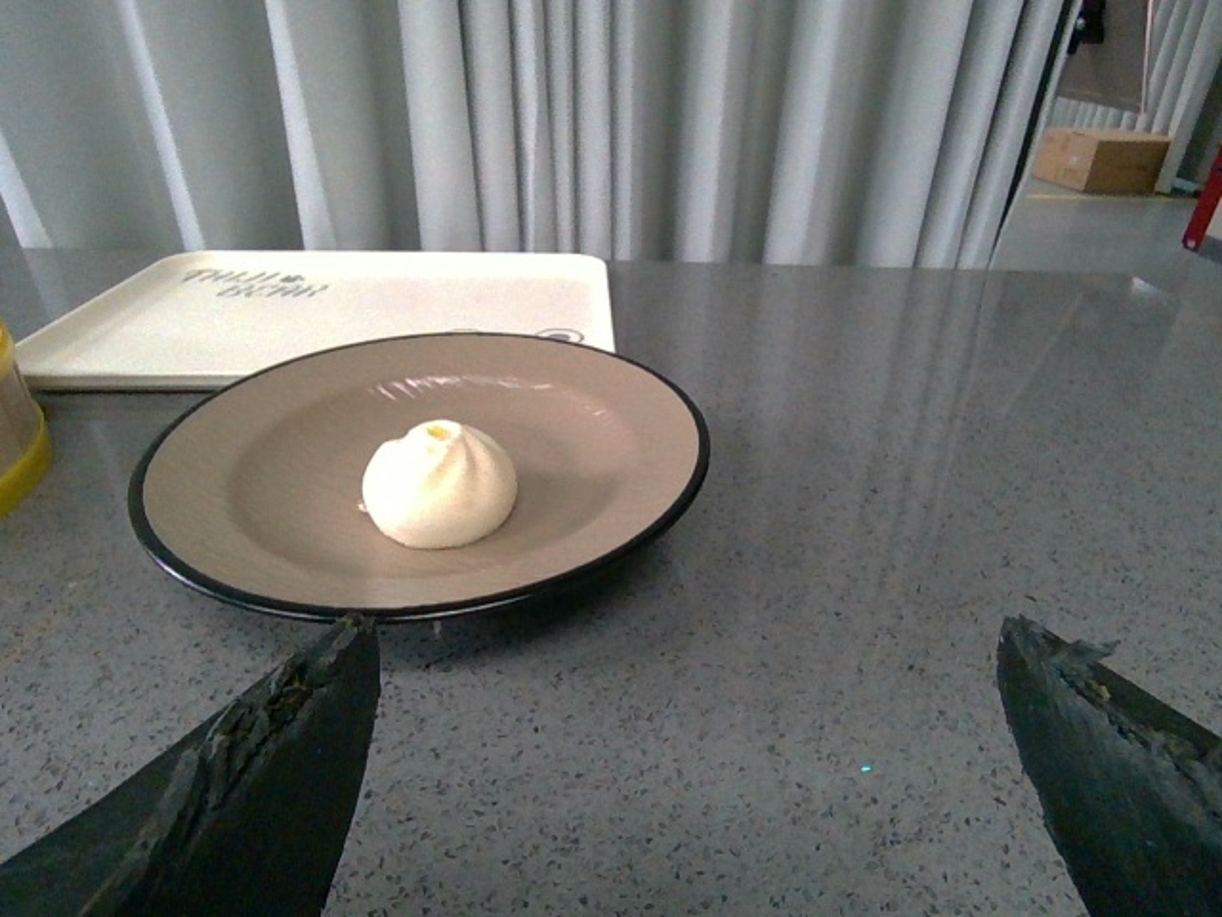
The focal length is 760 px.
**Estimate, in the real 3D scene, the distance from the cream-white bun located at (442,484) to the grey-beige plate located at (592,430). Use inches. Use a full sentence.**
The real-world distance between the cream-white bun located at (442,484) and the grey-beige plate located at (592,430) is approximately 3.8 in.

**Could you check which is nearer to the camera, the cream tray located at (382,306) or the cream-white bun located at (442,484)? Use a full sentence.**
Of the cream tray located at (382,306) and the cream-white bun located at (442,484), the one in front from the camera's view is the cream-white bun.

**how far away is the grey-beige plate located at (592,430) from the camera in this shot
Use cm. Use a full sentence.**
The grey-beige plate located at (592,430) has a depth from the camera of 35.1 cm.

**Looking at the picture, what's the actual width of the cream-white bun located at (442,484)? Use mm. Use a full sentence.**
The breadth of the cream-white bun located at (442,484) is about 58 mm.

